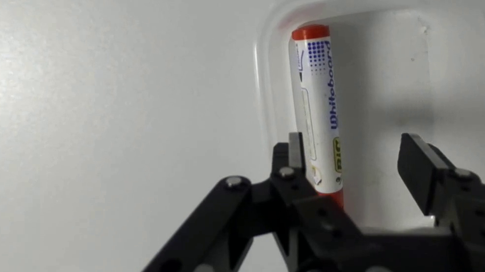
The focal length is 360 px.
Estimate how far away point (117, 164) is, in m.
0.225
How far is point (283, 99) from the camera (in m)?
0.217
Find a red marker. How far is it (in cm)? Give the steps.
Pixel: (320, 103)
Edge pixels: (305, 118), (336, 114)
Apparent span = sqrt((336 - 305)^2 + (118 - 114)^2) = 31 px
Physical span: about 1.8 cm
Depth = focal length * physical span / apparent span = 360 * 1.8 / 31 = 20.9 cm
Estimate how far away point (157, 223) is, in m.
0.236
